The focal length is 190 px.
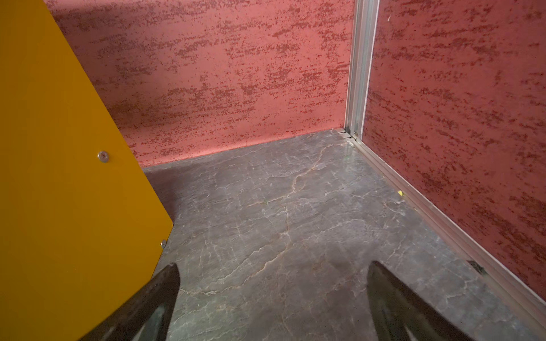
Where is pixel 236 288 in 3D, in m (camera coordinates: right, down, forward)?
(-0.036, 0.125, 0.208)

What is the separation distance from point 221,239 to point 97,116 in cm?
18.8

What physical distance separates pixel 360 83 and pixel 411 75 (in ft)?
0.383

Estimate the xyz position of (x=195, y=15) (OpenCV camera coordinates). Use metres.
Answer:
(-0.133, -0.252, 0.342)

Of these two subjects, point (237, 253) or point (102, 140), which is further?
point (237, 253)

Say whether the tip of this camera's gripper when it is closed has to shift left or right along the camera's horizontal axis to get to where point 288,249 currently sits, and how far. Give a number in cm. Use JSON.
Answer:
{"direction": "right", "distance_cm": 2.5}

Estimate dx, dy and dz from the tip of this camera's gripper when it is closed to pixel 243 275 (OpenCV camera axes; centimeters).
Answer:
(-2.8, 6.6, 12.3)

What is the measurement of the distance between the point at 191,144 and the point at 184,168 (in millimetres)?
78

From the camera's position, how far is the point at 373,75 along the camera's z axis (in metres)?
0.401

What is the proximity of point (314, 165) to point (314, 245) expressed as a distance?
0.160m

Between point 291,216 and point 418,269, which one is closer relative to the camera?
point 418,269

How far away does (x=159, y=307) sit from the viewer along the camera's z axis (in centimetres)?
7.9

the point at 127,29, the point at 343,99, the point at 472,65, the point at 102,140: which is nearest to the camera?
the point at 102,140

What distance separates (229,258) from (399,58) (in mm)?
401

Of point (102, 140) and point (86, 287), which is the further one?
point (102, 140)

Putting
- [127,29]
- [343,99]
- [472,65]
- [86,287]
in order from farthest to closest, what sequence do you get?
[343,99] → [127,29] → [472,65] → [86,287]

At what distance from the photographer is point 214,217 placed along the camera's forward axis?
29.4cm

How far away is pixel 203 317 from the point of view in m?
0.191

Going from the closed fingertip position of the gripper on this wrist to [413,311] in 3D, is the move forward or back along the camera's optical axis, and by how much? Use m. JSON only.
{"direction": "back", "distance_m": 0.029}

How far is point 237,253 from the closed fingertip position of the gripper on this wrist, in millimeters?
160

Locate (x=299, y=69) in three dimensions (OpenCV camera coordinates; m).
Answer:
(0.065, -0.196, 0.415)

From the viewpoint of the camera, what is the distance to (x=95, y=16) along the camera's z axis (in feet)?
1.058

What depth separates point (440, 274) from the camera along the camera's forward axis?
19.0 centimetres

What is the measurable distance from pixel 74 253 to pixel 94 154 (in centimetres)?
8.0

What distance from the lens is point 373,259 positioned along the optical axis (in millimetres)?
211

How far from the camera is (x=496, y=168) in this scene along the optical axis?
222 millimetres

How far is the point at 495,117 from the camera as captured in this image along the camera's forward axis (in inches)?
8.43
